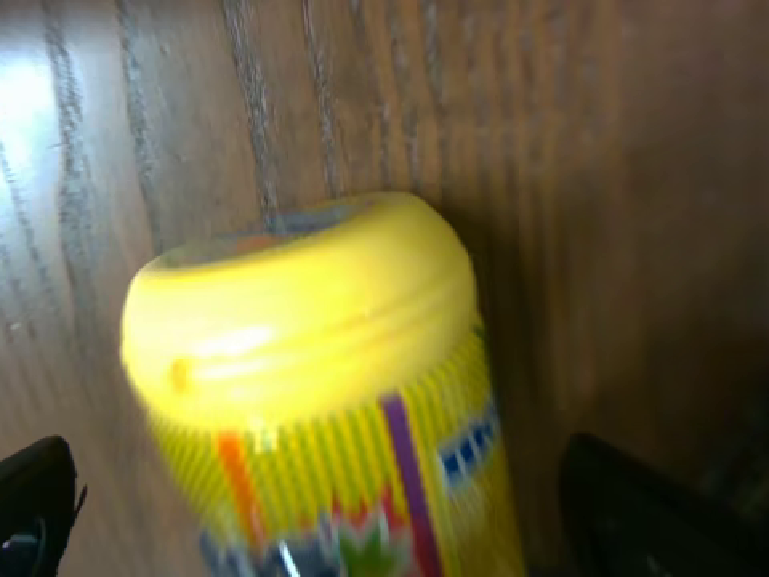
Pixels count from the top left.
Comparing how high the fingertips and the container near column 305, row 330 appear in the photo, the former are lower.
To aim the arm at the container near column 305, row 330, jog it 0 millimetres to the left and 40 millimetres up.
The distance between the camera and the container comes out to 64 millimetres.
